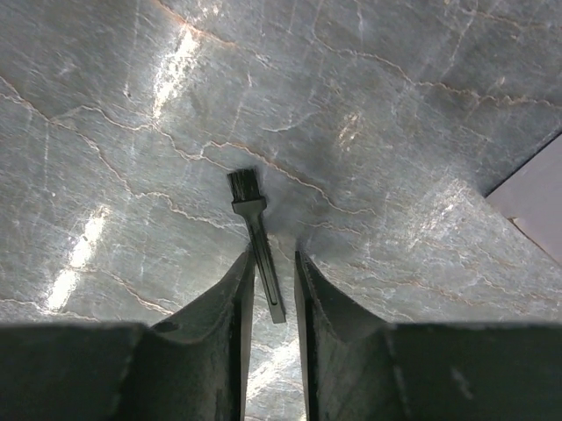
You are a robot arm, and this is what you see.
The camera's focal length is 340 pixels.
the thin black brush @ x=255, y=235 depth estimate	5.6 inches
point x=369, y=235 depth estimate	5.7 inches
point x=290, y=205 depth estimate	5.5 inches
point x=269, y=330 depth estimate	6.8 inches
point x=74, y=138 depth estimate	5.0 inches
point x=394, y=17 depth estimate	4.2 inches
